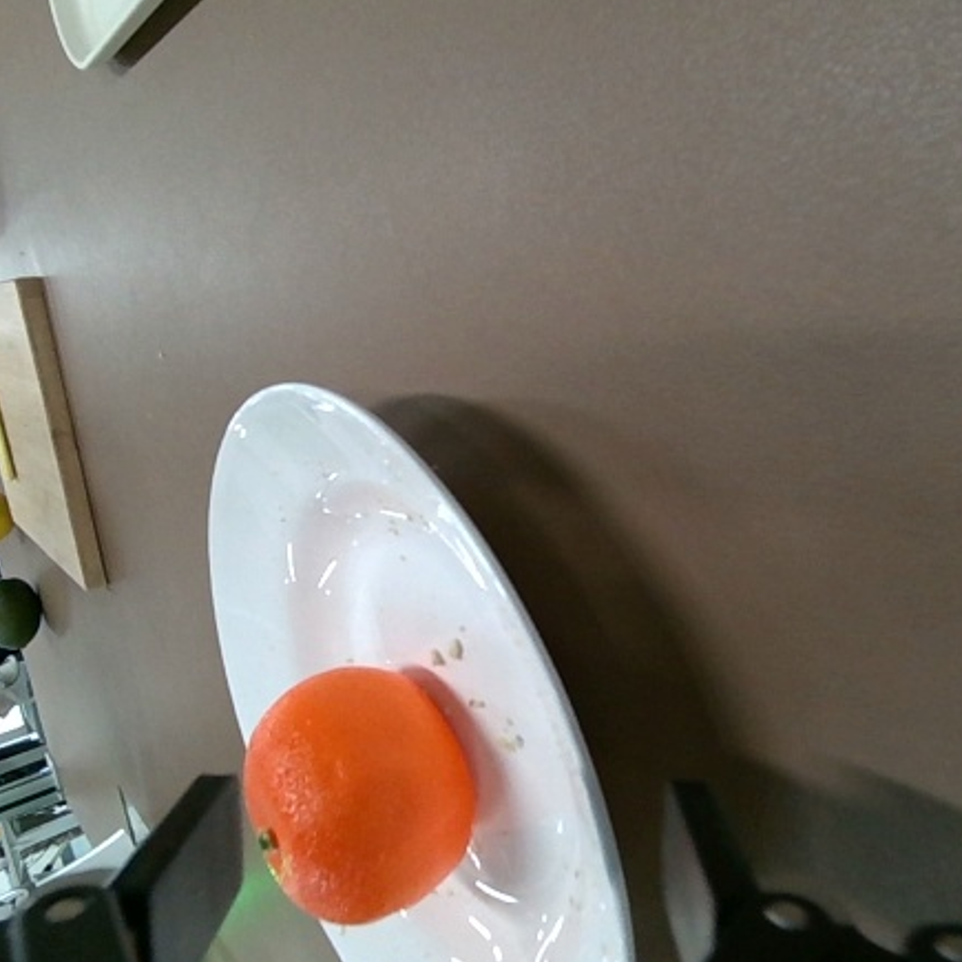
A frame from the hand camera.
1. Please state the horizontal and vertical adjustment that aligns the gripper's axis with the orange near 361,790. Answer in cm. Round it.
3 centimeters to the left, then 3 centimeters down.
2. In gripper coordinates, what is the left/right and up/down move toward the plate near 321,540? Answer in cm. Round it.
5 centimeters to the left, then 3 centimeters up.
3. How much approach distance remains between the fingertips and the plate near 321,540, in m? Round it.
0.13 meters.
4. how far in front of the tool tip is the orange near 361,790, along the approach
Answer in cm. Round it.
7 centimeters.
